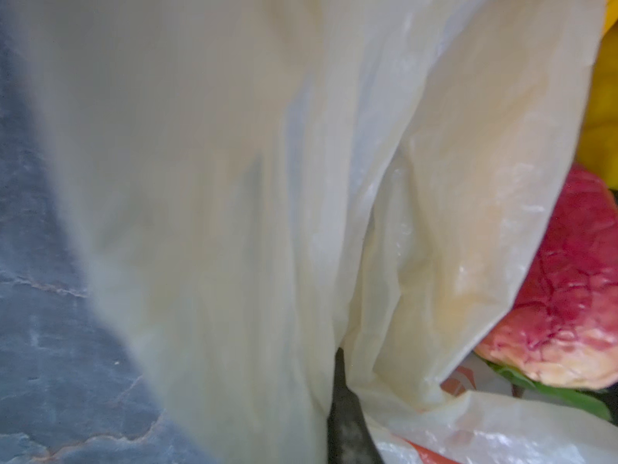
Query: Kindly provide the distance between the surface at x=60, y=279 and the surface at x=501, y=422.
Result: 15.8 cm
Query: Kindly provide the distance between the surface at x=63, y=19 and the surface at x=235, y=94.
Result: 6.1 cm
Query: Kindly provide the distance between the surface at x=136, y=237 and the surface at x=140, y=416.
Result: 7.0 cm
